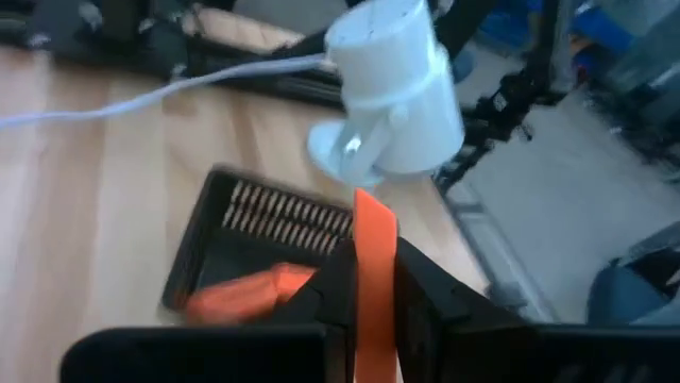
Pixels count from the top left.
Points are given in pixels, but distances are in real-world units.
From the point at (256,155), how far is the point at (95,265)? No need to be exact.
17 centimeters
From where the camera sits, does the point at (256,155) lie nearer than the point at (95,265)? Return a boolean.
false
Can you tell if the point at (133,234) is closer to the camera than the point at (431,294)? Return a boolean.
false
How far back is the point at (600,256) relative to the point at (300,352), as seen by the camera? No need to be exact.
223 centimeters
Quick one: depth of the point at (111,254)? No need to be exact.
23 centimeters
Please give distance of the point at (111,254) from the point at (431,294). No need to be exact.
23 centimeters
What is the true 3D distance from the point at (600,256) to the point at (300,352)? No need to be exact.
284 centimeters
